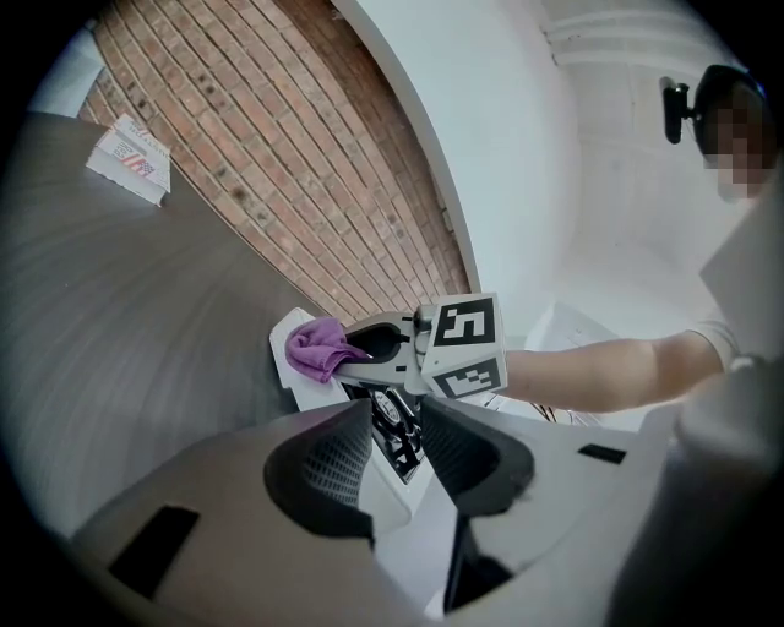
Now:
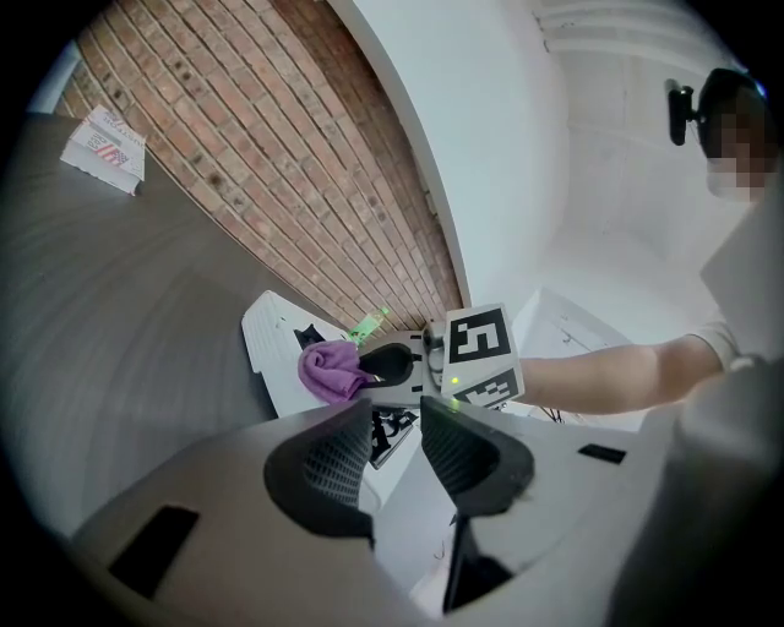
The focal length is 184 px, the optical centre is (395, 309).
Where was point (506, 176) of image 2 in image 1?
[520, 192]
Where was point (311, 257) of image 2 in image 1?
[332, 273]
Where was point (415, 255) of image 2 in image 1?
[432, 270]
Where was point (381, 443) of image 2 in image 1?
[410, 460]
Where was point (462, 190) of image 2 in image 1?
[478, 207]
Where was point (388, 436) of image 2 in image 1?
[415, 452]
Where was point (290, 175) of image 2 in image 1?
[313, 192]
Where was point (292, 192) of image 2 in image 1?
[314, 209]
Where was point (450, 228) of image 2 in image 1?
[466, 244]
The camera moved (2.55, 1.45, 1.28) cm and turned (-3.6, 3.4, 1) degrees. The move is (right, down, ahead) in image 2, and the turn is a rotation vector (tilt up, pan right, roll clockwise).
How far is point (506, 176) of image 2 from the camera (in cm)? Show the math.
Same point in image 1: (520, 192)
Lens distortion: too large to triangulate
Estimated depth ≈ 75.1 cm
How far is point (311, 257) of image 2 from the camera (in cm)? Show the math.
Same point in image 1: (332, 273)
Lens distortion: small
With the camera's turn undone = (332, 273) rotated by (3.6, -3.4, -1) degrees = (318, 261)
Parallax in x = 318 - 311 = 7 px, too small to triangulate
Estimated depth ≈ 63.1 cm
